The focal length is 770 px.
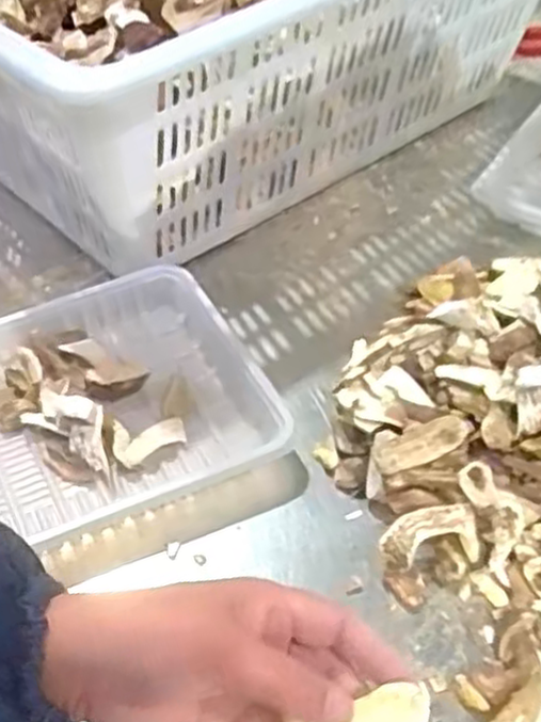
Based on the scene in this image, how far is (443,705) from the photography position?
40.3cm

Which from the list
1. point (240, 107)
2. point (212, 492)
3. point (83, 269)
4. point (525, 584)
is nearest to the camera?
point (525, 584)

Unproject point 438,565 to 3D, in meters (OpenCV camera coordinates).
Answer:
(0.099, 0.123, 0.463)

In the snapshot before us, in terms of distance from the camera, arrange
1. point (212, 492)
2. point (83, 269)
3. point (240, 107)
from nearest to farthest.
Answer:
point (212, 492)
point (240, 107)
point (83, 269)

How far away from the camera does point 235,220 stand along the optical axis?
68.0 cm

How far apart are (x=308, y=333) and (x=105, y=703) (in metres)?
0.369

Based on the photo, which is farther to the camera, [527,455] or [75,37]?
[75,37]

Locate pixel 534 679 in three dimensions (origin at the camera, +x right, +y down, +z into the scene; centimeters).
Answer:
(13.8, 16.7, 40.1)

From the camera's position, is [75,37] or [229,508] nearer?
[229,508]

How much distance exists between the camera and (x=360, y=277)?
2.162ft

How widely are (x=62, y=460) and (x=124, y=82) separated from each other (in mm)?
229

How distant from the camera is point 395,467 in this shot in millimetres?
484

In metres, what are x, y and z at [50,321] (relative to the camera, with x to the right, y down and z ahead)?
(-0.165, -0.028, 0.580)

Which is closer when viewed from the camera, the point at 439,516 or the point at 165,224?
the point at 439,516

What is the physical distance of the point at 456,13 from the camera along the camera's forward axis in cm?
72.6

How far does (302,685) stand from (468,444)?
0.766 feet

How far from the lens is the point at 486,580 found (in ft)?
1.504

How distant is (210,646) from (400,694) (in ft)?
0.288

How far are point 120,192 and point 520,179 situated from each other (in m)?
0.356

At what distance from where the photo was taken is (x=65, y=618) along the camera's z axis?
11.86 inches

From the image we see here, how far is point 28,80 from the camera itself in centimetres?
49.5

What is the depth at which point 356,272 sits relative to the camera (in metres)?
0.664

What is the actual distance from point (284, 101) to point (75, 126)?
0.183m
